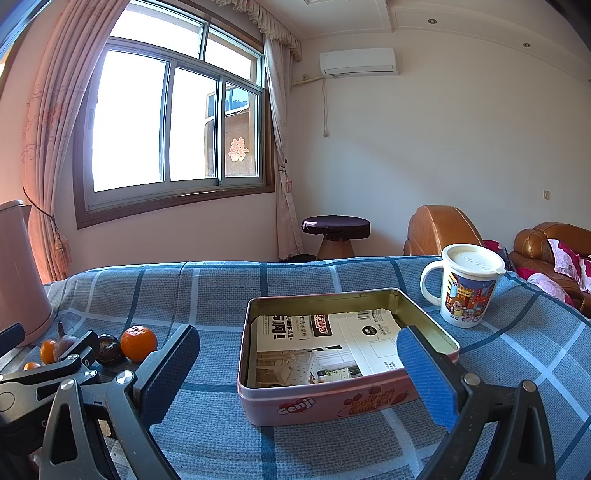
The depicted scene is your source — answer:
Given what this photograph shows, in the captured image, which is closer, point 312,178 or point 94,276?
point 94,276

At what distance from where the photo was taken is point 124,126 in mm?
989

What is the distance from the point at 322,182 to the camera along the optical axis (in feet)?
8.180

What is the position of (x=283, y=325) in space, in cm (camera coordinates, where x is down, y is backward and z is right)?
(10.9, -29.1, -1.6)

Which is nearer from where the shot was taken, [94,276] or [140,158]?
[94,276]

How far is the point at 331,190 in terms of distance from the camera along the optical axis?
2.479m

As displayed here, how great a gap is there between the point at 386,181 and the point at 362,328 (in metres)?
2.228

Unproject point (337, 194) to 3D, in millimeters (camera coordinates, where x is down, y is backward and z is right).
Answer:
(-479, -2462, 435)

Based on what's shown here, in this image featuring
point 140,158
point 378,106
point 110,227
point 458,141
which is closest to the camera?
point 110,227

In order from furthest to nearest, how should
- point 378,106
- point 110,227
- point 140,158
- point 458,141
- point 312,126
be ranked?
point 312,126, point 378,106, point 458,141, point 140,158, point 110,227

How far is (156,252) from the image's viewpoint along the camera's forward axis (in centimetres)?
122.3

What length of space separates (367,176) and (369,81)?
106.5cm

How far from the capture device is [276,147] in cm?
226.0

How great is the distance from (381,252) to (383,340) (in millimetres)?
2299

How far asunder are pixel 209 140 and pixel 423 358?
6.290 ft

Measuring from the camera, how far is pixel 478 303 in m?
0.242

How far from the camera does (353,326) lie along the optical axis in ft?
0.957

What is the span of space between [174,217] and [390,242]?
2.017 m

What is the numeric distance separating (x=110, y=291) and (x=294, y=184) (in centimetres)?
241.3

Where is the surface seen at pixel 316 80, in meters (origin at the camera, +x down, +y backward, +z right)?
(-1.786, -2.234, 0.223)

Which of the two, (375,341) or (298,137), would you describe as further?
(298,137)

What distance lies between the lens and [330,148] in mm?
2381

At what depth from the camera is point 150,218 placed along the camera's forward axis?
3.846 ft
